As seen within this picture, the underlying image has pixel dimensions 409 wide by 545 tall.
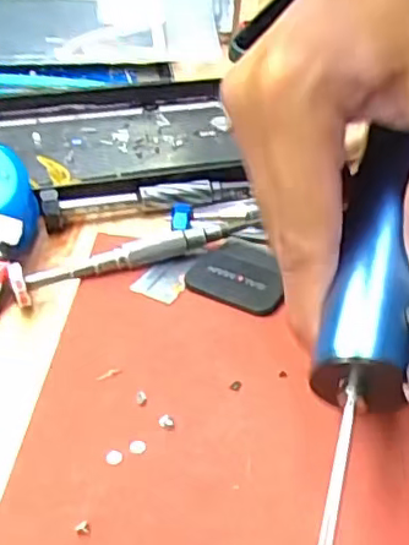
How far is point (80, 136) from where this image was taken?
0.39m

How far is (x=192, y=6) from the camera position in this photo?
488 mm

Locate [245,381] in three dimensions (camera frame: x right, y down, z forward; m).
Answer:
(0.015, 0.039, 0.251)

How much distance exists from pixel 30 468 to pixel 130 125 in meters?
0.23

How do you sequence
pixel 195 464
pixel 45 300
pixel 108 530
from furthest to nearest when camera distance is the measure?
pixel 45 300 → pixel 195 464 → pixel 108 530

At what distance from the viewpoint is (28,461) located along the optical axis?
0.721ft

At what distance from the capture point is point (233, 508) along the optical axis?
208 mm

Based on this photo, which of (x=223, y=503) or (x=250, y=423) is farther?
(x=250, y=423)

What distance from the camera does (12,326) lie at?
0.925 ft

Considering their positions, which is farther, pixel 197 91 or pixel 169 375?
pixel 197 91

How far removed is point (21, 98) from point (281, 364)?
23.3 centimetres

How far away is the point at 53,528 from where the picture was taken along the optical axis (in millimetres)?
201

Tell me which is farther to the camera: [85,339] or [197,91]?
[197,91]

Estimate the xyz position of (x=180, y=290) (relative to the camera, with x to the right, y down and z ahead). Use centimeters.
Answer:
(-0.9, 0.8, 28.8)

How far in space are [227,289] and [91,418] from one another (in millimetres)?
81

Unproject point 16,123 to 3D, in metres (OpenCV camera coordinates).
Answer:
(-0.100, -0.078, 0.402)

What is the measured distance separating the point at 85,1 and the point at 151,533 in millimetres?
370

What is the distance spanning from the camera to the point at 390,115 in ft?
0.71

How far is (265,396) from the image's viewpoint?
246 mm

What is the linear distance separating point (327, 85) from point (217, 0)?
333mm

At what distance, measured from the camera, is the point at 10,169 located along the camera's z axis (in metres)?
0.30

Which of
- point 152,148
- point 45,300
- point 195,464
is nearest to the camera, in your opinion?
point 195,464

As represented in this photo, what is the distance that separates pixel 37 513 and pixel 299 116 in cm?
13.7
